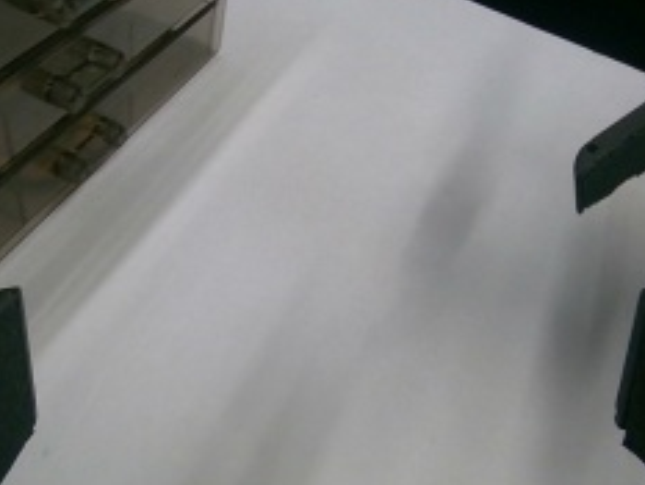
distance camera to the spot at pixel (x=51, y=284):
21.2 centimeters
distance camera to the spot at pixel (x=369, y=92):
33.2 centimeters
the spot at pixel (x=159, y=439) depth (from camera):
18.9 centimeters
